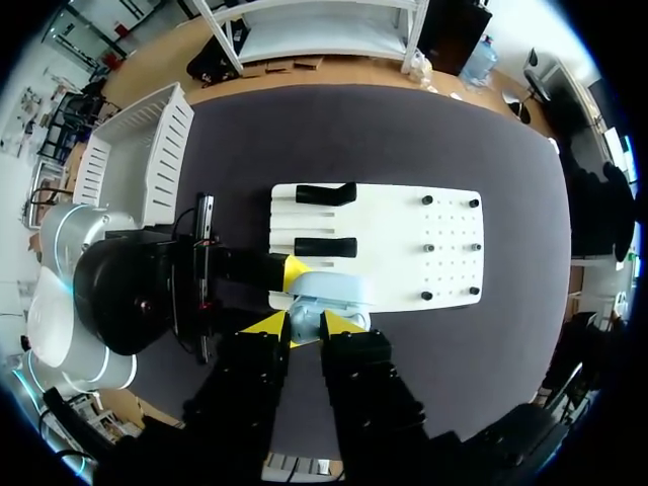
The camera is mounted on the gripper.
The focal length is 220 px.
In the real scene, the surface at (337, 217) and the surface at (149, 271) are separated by 8.2 inches, point to point.
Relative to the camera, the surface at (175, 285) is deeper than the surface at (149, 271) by 0.9 inches.
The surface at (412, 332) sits 9.6 inches from the camera.
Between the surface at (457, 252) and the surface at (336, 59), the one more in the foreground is the surface at (457, 252).
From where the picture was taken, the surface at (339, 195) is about 9.2 inches away.
